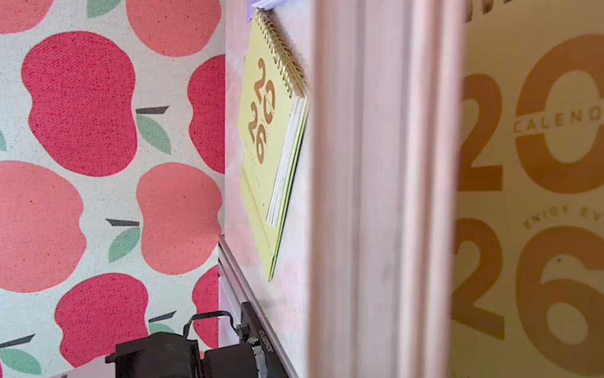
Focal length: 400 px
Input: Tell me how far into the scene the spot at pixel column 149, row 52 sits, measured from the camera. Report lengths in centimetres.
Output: The depth is 65.2 centimetres.
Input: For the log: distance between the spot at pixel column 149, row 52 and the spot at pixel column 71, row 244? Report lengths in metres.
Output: roughly 0.298 metres
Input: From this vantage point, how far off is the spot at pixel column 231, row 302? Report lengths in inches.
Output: Depth: 24.6 inches.
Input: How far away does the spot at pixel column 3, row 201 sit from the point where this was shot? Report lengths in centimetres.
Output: Depth: 63.1 centimetres.
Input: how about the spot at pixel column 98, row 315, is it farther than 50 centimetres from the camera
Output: yes
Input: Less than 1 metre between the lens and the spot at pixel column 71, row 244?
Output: yes
